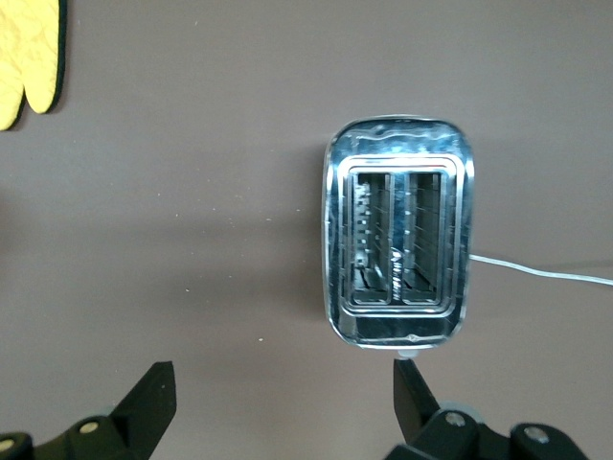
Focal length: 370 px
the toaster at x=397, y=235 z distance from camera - 39 centimeters
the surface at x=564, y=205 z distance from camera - 55 centimeters
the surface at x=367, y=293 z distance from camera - 41 centimeters
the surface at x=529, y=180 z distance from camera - 55 centimeters
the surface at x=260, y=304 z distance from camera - 59 centimeters
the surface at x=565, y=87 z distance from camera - 52 centimeters
